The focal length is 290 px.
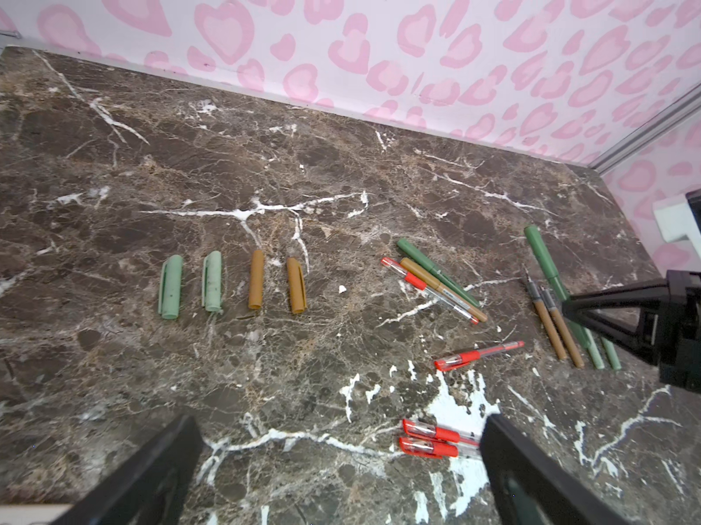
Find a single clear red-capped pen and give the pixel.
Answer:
[479, 354]

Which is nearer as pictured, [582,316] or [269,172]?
[582,316]

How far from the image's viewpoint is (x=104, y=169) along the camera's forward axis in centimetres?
30.2

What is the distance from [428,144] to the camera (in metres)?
0.542

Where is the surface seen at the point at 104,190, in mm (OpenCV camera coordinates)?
(-254, -70, 293)

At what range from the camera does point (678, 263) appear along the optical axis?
0.662 metres

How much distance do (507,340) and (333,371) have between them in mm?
256

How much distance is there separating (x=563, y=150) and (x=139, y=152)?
858 mm

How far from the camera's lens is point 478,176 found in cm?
55.7

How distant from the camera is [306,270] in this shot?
0.341 metres

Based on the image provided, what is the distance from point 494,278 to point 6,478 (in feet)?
1.755

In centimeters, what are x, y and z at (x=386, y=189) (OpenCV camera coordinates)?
(5.3, -10.4, 44.9)

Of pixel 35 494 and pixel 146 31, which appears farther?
pixel 146 31

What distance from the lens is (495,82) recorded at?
536 mm

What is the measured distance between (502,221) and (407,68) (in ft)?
0.947

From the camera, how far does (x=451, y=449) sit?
30.6 centimetres

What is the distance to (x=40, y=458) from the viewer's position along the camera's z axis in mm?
199

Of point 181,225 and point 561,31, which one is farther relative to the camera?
point 561,31
